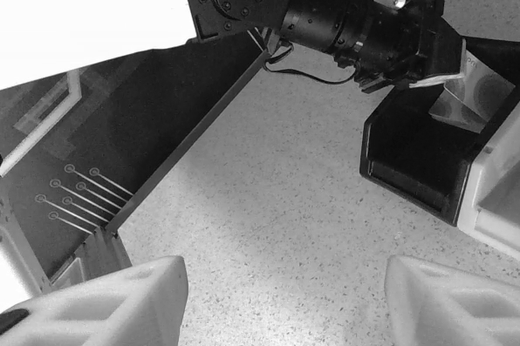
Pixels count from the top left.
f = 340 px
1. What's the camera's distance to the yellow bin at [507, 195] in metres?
0.319m.
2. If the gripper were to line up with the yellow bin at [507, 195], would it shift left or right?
Right.
